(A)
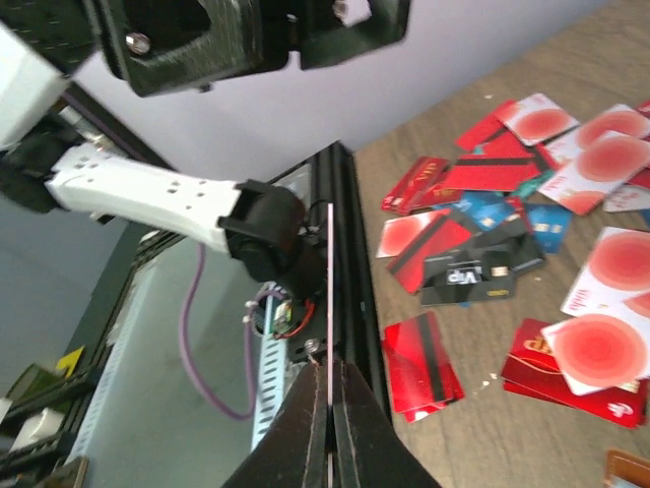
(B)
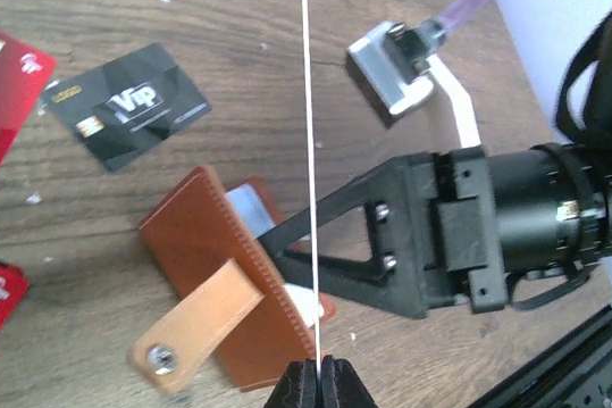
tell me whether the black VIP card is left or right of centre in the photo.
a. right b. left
b
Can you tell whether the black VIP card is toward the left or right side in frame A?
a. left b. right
b
